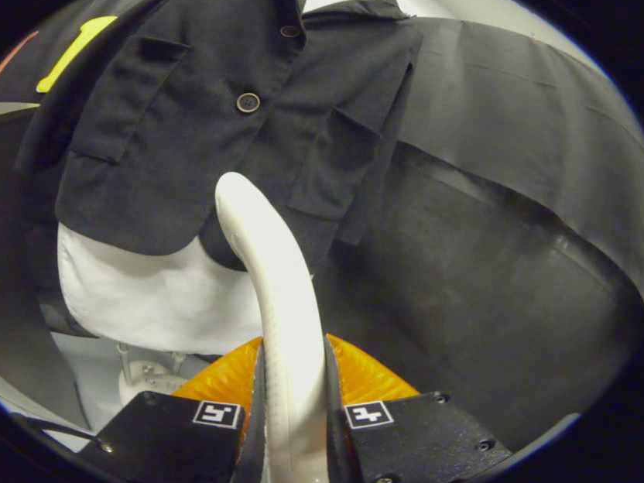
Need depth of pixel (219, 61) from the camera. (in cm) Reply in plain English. It's about 12.4cm away.
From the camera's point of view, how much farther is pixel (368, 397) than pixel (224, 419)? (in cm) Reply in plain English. By about 2.5cm.
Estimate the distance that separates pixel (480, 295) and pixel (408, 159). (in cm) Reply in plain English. My estimate is 30.5cm.
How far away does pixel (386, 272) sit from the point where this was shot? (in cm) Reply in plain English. Somewhere near 45.0cm.
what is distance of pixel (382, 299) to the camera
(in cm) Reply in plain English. Roughly 45.5cm.
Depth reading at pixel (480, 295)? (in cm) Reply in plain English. Estimated at 35.3cm.
